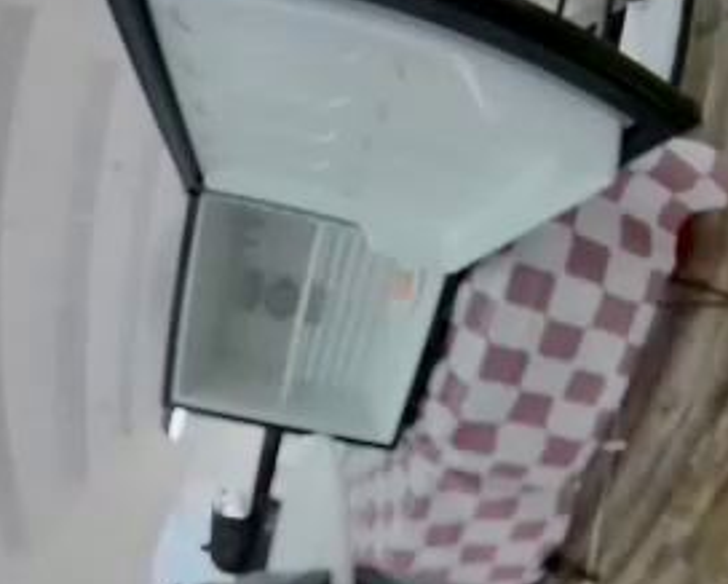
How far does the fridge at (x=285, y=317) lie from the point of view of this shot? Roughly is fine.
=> 0.86 m
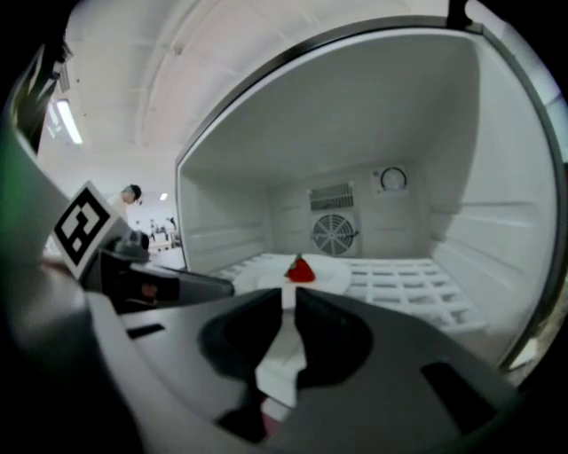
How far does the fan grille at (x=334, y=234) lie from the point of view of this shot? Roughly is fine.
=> 0.25 m
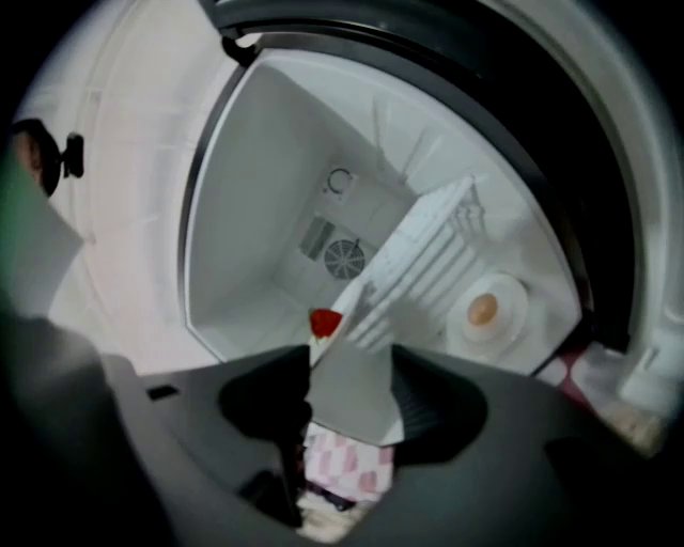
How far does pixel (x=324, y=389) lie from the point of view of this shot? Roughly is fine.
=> 0.25 m
